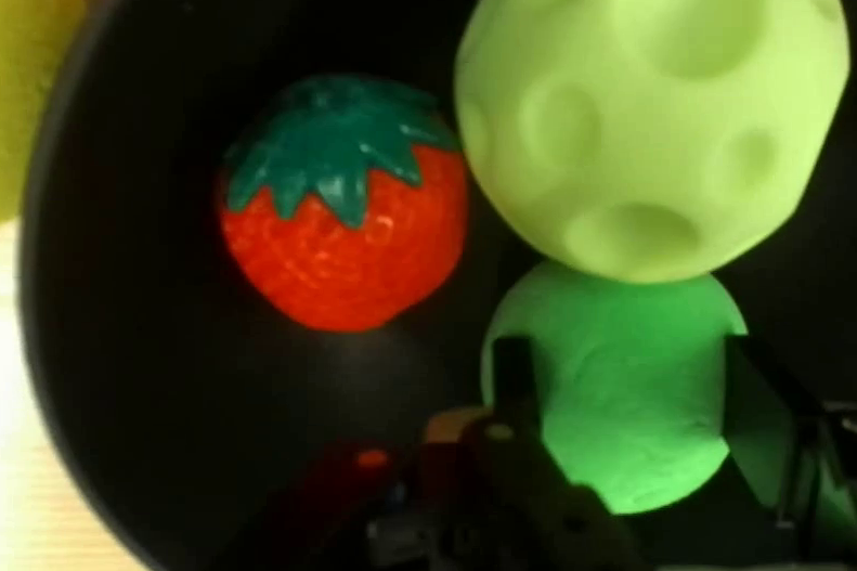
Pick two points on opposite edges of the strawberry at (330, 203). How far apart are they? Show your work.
Actual size ≈ 4.4 cm
Opposite edges: (219, 203), (467, 203)
Size in pixels = 467 − 219 = 248 px
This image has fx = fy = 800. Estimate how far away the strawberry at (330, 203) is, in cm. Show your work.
Depth = focal length × actual size / size in pixels = 800 × 4.4 / 248 = 14.2 cm
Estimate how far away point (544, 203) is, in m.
0.127
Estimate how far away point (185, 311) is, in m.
0.153
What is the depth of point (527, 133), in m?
0.120
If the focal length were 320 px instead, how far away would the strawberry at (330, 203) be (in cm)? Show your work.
Depth = focal length × actual size / size in pixels = 320 × 4.4 / 248 = 5.7 cm
